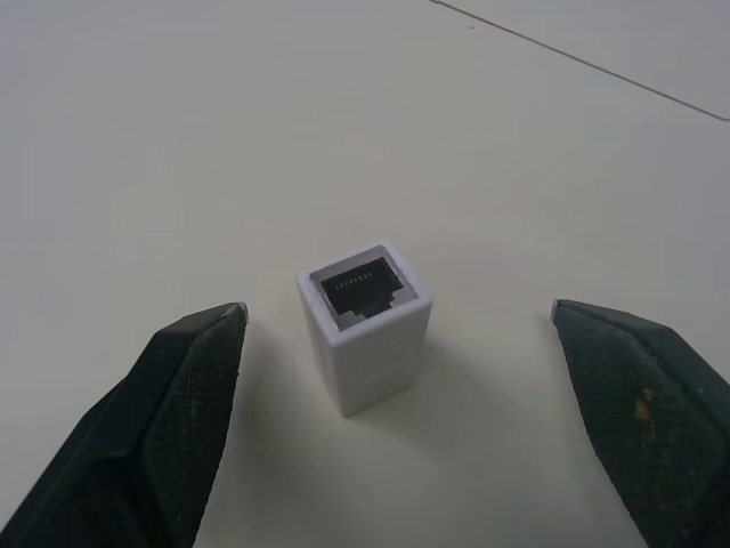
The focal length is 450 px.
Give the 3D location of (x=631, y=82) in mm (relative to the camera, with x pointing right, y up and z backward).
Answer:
(99, 72, -167)

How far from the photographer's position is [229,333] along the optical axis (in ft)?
0.28

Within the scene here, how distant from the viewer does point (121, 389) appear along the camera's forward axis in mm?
61

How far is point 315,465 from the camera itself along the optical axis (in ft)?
0.30

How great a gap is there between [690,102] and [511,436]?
14.5 centimetres

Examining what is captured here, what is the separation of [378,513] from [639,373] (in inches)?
2.07

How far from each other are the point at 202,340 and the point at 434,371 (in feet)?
0.17

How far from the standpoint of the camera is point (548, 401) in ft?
0.32

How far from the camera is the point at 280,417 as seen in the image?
3.77 inches

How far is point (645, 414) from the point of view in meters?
0.07

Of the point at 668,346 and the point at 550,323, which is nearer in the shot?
the point at 668,346

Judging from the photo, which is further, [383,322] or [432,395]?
[432,395]

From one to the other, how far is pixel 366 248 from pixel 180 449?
46 mm

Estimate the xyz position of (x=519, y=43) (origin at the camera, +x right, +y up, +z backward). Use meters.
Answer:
(0.063, 0.095, -0.183)

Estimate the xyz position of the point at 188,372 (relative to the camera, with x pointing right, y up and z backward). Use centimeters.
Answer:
(-2.7, -1.5, -6.8)

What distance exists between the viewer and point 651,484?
0.215ft

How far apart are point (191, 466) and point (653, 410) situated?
6.9 centimetres

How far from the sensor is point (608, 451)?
0.250ft

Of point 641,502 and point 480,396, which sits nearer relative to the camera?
point 641,502

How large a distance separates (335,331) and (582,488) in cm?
5.9

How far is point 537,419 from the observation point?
0.10 meters
